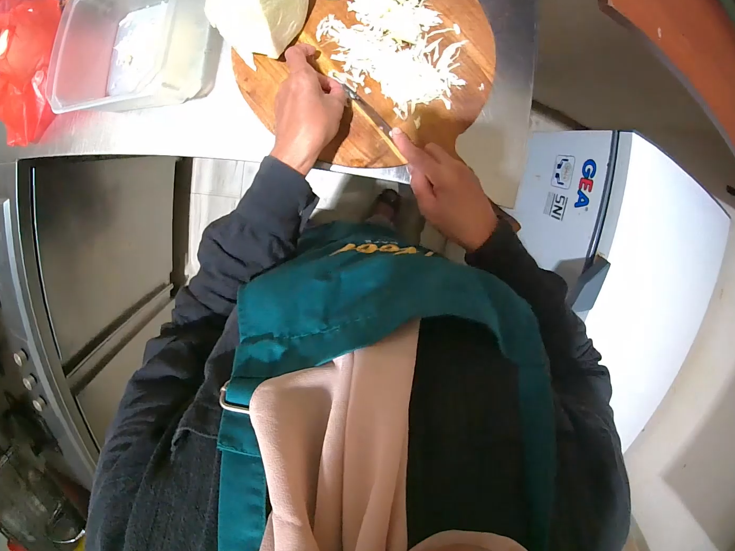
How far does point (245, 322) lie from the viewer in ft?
0.679

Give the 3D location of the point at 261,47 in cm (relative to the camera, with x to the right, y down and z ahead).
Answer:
(-11.5, -26.3, 29.1)

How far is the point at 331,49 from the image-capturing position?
306 mm

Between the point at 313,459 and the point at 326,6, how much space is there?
432 mm

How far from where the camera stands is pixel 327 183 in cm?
120.2

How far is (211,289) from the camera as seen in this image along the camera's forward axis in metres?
0.276

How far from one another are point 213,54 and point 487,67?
34.0 cm

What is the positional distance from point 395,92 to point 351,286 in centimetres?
23.2

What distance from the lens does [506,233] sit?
30.4 centimetres

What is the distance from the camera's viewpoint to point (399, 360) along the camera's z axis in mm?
165

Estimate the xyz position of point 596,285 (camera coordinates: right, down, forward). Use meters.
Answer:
(0.378, 0.019, 0.439)

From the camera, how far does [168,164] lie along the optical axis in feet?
3.066

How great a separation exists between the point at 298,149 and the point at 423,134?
0.518ft

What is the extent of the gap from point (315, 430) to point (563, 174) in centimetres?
67.0

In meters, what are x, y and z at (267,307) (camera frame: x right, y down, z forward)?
(-0.067, 0.022, 0.213)

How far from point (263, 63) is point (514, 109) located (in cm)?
31.7

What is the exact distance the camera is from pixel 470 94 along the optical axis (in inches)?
12.97

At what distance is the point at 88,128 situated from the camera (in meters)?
0.310
